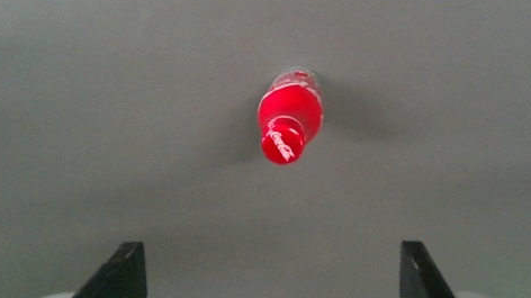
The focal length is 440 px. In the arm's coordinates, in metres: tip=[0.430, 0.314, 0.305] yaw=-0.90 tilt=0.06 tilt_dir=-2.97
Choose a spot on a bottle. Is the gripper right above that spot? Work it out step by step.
Bottle: pixel (291, 106)
Spot straight below the gripper: (287, 144)
Offset right in the picture ~ 0.002 m
Offset up in the picture ~ 0.017 m
Picture right, in the arm's axes = (cos(yaw), sin(yaw)) = (cos(-0.90), sin(-0.90)) = (0.622, -0.783)
Picture up, in the arm's axes = (-sin(yaw), cos(yaw)) = (0.783, 0.622)
Move = offset right * picture right + offset up * picture up = 0.002 * (0.622, -0.783) + 0.017 * (0.783, 0.622) = (0.015, 0.009) m
Target = tip + move = (0.430, 0.314) + (0.015, 0.009) = (0.445, 0.323) m
Length of the move = sqrt(0.015**2 + 0.009**2) = 0.017 m
Lined up (within 0.02 m)? 0.017 < 0.02, so yes
